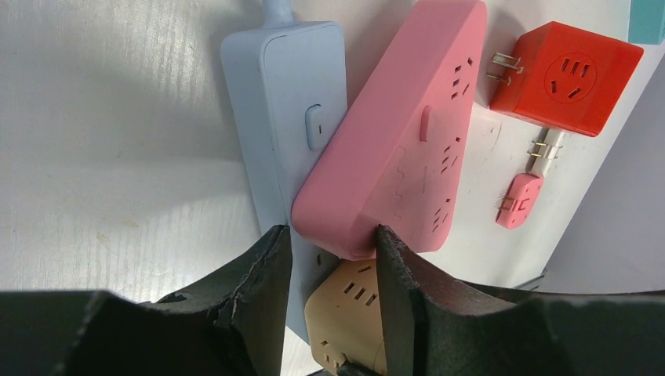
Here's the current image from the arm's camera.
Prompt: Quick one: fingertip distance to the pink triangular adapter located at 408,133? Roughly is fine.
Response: 6 cm

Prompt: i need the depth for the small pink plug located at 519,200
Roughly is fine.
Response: 42 cm

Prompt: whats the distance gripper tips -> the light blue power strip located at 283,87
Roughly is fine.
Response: 6 cm

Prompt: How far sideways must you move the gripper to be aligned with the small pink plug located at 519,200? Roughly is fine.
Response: right by 24 cm

